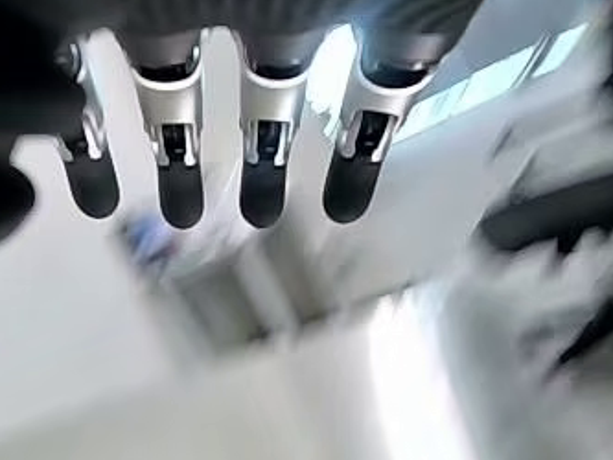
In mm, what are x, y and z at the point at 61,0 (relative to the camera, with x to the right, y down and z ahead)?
(-23, -21, 56)

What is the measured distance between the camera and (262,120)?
175mm

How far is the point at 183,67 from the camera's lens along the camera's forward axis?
0.478 feet

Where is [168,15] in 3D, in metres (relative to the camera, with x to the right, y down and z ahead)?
(-0.018, -0.027, 0.077)

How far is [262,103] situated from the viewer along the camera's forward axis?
167 mm

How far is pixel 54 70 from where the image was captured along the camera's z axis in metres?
0.06

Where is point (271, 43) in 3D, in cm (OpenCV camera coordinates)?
(-0.8, -3.8, 12.9)

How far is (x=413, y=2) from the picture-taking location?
91 millimetres

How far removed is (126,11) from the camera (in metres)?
0.06

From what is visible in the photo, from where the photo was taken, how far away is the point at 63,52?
6.0cm

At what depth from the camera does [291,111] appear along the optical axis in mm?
173

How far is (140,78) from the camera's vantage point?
0.15 metres
